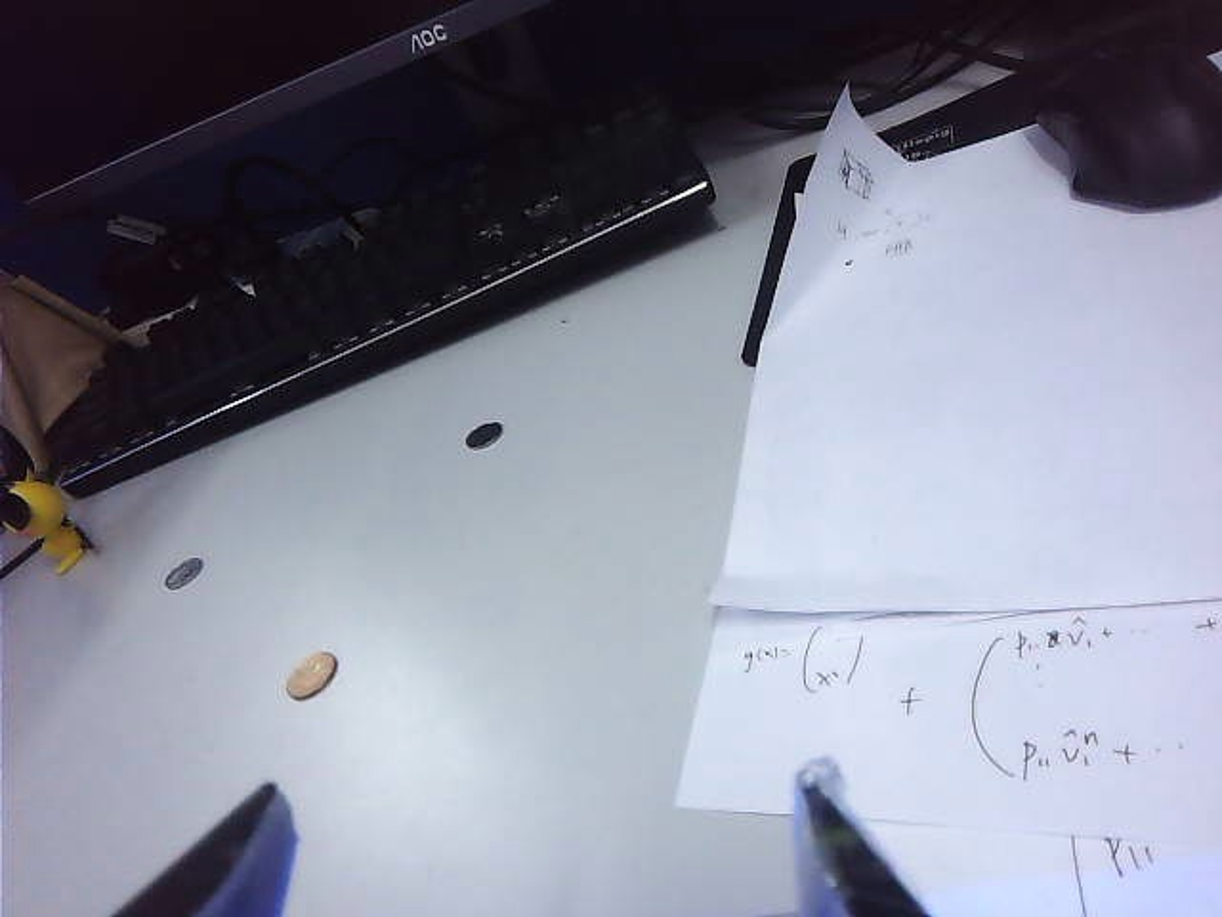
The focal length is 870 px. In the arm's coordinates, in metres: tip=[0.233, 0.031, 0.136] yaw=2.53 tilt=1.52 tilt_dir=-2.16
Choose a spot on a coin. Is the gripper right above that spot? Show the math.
Coin: at (312, 677)
Where the gripper would land: below the picture
Gap right in the picture: about -0.170 m
Gap up in the picture: about 0.162 m
Picture right, in the arm's axes = (cos(yaw), sin(yaw)) = (cos(2.53), sin(2.53)) = (-0.819, 0.574)
Picture up, in the arm's axes = (-sin(yaw), cos(yaw)) = (-0.574, -0.819)
Move = gap right * picture right + gap up * picture up = -0.170 * (-0.819, 0.574) + 0.162 * (-0.574, -0.819) = (0.046, -0.230) m
New position = tip + move = (0.233, 0.031) + (0.046, -0.230) = (0.279, -0.199) m
Length of the move = sqrt(0.046^2 + (-0.230)^2) = 0.235 m
Lined up (within 0.02 m)? 0.235 >= 0.02, so no
